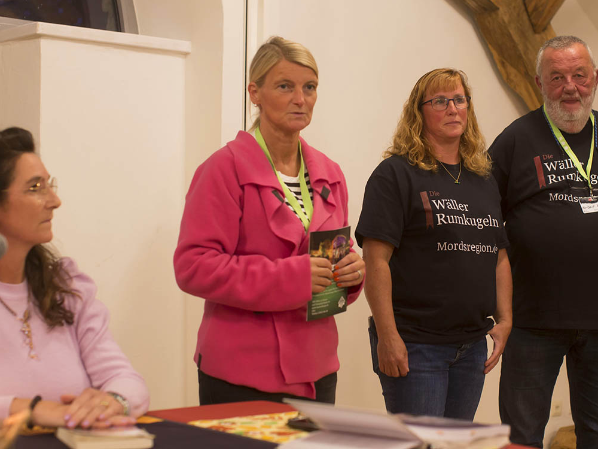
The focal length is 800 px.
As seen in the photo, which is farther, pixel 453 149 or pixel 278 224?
pixel 453 149

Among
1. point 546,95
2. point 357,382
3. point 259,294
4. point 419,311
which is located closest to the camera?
point 259,294

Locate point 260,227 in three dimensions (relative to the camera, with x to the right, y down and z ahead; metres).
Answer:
(-0.10, 0.01, 2.04)

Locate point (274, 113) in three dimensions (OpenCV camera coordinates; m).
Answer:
(-0.06, -0.30, 2.12)

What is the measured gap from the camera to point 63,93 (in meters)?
2.87

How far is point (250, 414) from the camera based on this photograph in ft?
5.22

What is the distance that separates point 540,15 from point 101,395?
3.24 meters

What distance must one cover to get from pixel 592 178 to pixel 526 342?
0.58 m

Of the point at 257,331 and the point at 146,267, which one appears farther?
the point at 146,267

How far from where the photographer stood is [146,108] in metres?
3.07

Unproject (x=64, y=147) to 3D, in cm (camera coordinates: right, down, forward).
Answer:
(-84, -28, 288)

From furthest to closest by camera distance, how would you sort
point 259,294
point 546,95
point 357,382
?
point 357,382, point 546,95, point 259,294

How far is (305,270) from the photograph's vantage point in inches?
77.7

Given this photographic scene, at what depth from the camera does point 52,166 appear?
2855 millimetres

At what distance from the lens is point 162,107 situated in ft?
10.2

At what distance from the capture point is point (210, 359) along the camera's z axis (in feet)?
6.56

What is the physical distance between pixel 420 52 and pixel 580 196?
141 cm

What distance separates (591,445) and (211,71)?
1917 mm

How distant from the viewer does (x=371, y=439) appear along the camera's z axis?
1297 mm

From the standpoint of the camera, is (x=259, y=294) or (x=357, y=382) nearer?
(x=259, y=294)

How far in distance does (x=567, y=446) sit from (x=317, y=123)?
209 cm

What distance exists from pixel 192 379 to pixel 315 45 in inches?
58.0

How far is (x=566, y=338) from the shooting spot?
260 cm
